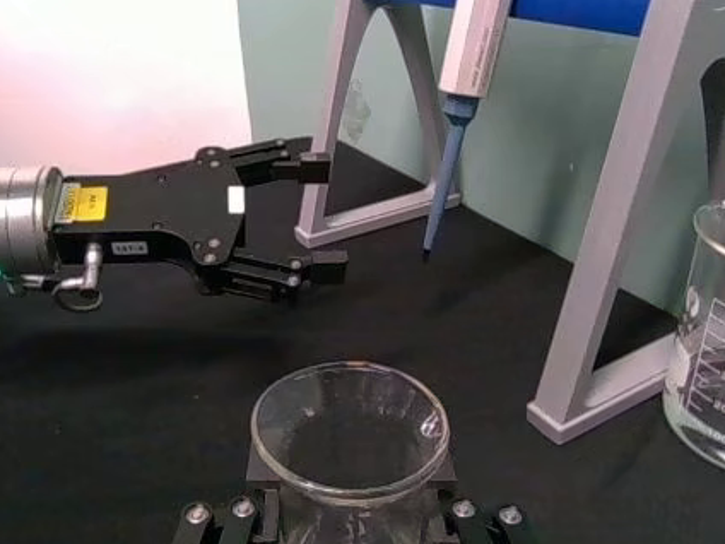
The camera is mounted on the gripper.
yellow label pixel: column 88, row 201
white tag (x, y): column 233, row 197
